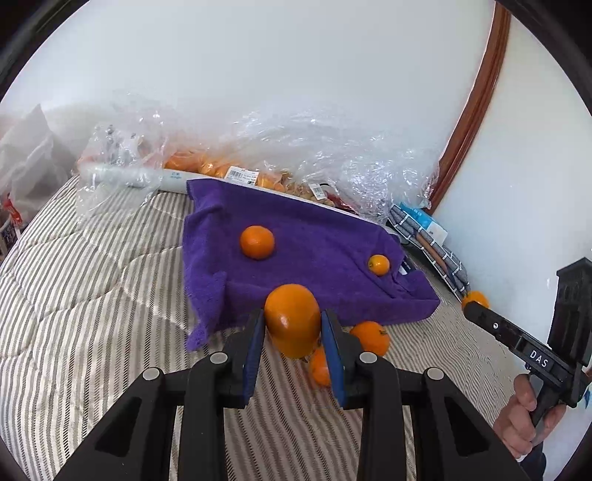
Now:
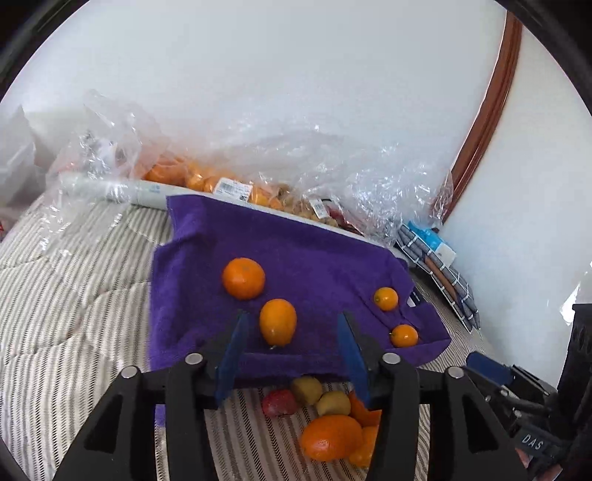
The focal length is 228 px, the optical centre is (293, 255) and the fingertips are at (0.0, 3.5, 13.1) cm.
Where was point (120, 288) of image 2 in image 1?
[152, 252]
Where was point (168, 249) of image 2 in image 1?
[195, 217]
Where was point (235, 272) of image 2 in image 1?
[251, 235]
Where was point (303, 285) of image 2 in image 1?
[307, 250]
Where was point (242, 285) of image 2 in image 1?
[256, 246]
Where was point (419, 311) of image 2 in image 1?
[410, 277]
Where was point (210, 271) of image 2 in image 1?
[230, 234]
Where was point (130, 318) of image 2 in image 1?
[163, 274]
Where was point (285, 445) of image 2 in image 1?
[297, 375]
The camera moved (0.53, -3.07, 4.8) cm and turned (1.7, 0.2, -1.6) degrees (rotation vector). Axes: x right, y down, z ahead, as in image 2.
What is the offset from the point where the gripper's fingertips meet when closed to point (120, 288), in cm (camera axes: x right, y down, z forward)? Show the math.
In image 1: (152, 252)
Lens distortion: too large to triangulate
Depth ≈ 15.9 cm
Right of the camera ≈ -15.3 cm
Down from the camera ≈ 2.9 cm
From the fingertips = (right, down, depth) - fingertips = (-15.3, 2.9, 15.9) - (0.0, 3.5, 13.1) = (-15.3, -0.6, 2.8) cm
Is that point where the fingertips would close? no
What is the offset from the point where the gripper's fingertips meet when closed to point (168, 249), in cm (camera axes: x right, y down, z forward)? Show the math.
In image 1: (195, 217)
Lens distortion: too large to triangulate
Depth ≈ 17.1 cm
Right of the camera ≈ -10.5 cm
Down from the camera ≈ -0.5 cm
From the fingertips = (right, down, depth) - fingertips = (-10.5, -0.5, 17.1) - (0.0, 3.5, 13.1) = (-10.5, -4.0, 4.0) cm
Is that point where the fingertips would close? no
